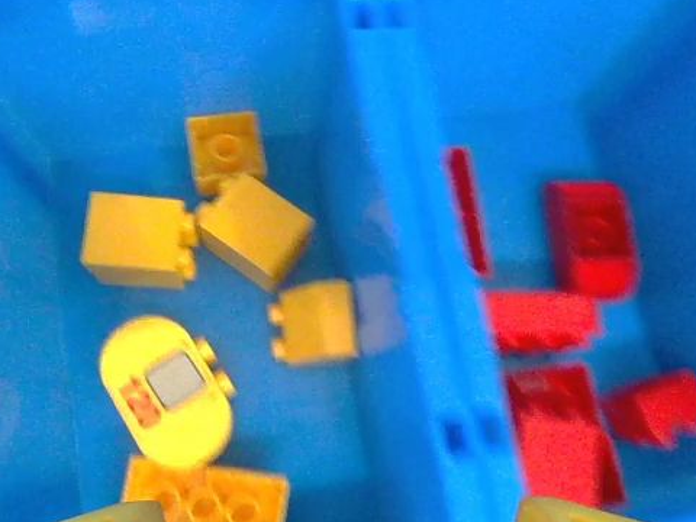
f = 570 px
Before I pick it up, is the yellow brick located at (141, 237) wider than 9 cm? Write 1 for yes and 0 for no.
0
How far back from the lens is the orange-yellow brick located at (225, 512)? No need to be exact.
About 23 cm
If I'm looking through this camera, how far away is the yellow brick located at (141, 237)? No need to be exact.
About 24 cm
